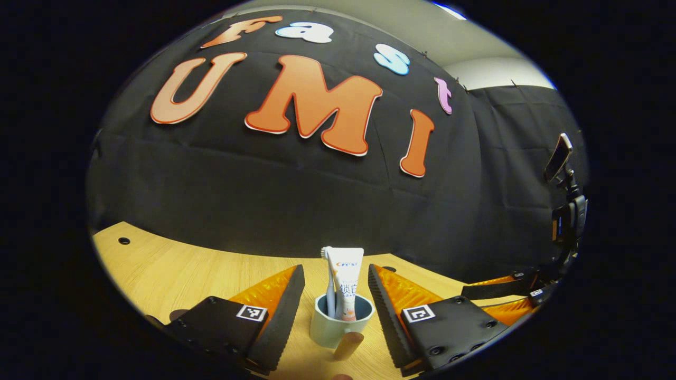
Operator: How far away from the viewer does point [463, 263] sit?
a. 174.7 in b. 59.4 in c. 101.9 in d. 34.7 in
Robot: d.
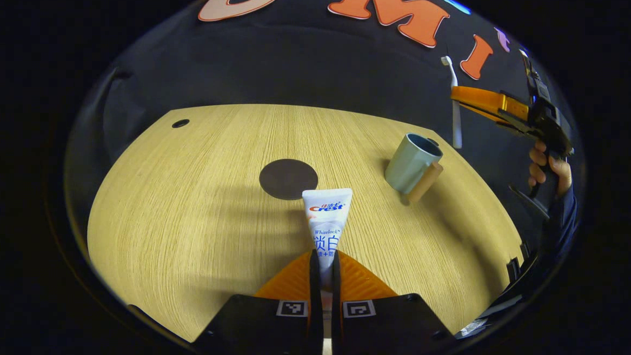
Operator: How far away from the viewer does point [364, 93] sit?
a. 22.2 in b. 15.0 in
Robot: a.
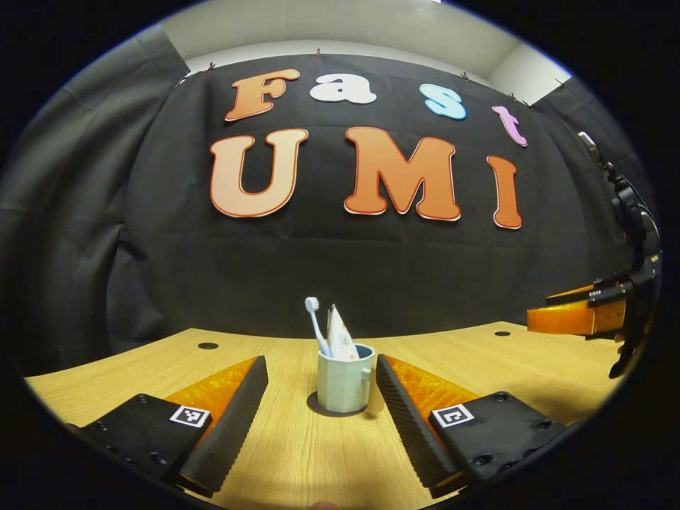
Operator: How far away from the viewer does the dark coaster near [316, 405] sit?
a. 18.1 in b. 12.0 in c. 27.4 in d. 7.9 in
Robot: b.
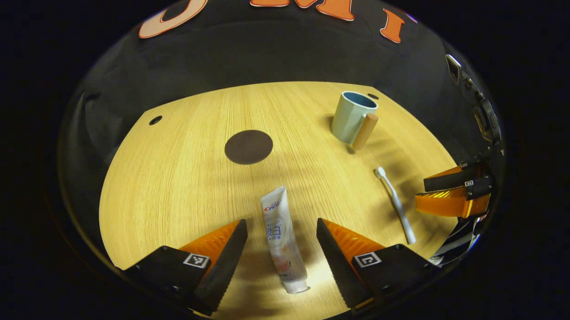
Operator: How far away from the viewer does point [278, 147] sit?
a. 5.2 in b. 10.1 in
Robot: b.
